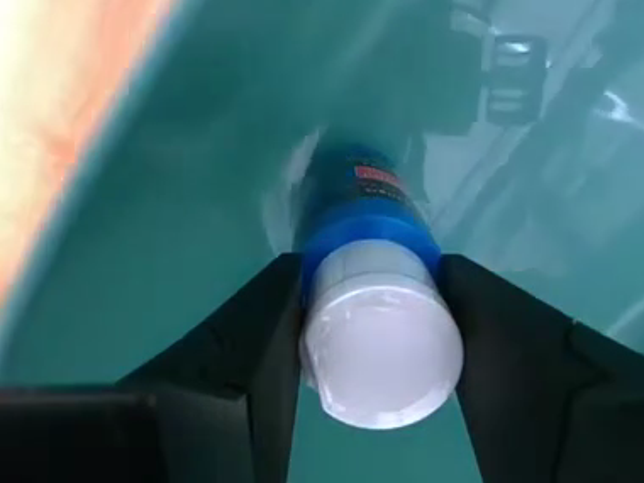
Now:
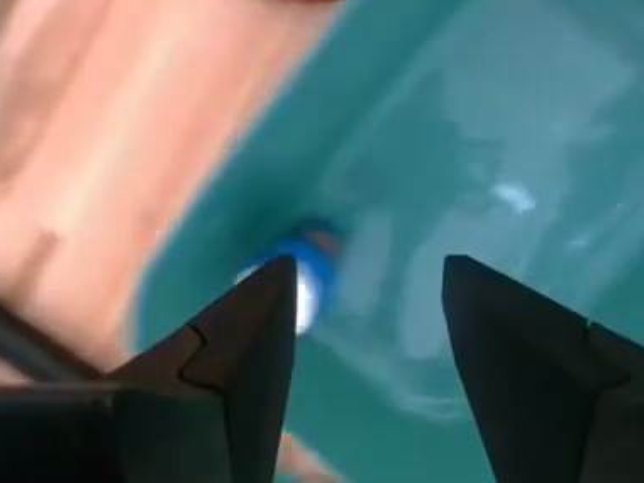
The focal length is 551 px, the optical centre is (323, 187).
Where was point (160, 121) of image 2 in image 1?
out of view
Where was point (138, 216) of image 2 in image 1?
[50, 144]
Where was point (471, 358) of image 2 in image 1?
on the gripper
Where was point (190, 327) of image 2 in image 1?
on the gripper
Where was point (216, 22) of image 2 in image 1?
out of view
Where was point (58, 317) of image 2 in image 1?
out of view
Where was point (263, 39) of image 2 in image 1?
out of view
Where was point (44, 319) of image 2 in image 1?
out of view
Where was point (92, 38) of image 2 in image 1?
out of view
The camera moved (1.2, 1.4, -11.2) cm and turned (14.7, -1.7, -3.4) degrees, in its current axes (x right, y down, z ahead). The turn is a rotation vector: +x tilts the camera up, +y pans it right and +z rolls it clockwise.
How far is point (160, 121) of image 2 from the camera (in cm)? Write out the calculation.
Same point in image 1: out of view, so can't triangulate
Depth ≈ 30.2 cm
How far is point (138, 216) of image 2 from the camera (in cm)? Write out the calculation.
Same point in image 1: (50, 144)
Lens distortion: small
Without the rotation = (50, 144) rotated by (-14.7, 1.7, 3.4) degrees = (67, 270)
Shift in x = 67 − 138 = -71 px
Pixels from centre = 67 − 323 = -256 px
Depth = (focal length × move right − pixels from centre × move ahead) / shift = (551 × 1.2 − (-256) × (-11.2)) / (-71) = (661.2 − 2867.2) / (-71) = -2206 / (-71) = 31.1 cm
